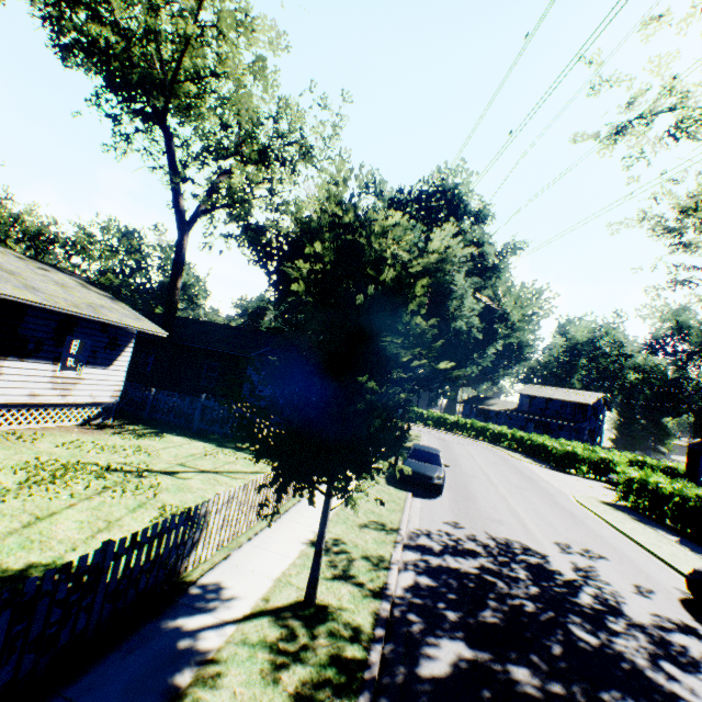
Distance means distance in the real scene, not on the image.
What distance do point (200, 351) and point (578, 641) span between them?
2283 centimetres

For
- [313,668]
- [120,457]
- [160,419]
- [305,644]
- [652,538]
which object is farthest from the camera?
[160,419]

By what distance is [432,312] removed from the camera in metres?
30.2

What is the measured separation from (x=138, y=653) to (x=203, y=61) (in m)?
24.3

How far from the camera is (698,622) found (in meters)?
8.34

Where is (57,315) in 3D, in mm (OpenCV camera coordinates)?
(-10965, -1332, 13117)

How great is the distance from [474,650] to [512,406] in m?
62.4

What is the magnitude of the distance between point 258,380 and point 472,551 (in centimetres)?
1773

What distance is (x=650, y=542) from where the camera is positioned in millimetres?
13961

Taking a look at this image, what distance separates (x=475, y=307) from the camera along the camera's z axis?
28.8 metres

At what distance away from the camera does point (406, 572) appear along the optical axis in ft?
26.2

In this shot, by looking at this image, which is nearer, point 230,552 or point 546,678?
point 546,678

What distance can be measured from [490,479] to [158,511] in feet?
59.7

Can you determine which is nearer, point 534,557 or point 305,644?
point 305,644

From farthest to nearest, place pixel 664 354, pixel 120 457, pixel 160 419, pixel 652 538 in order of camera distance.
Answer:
pixel 664 354 → pixel 160 419 → pixel 652 538 → pixel 120 457

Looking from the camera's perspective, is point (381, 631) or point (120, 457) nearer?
point (381, 631)

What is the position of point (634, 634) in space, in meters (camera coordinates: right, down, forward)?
(5.87, 5.87, 7.27)

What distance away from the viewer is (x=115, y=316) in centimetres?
1469

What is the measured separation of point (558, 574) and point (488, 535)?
2196mm

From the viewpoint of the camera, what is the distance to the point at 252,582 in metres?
6.29

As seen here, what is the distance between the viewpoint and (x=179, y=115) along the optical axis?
2533cm

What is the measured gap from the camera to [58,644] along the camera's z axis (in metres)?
4.06

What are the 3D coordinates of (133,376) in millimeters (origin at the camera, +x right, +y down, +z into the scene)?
(-15130, 1791, 24391)
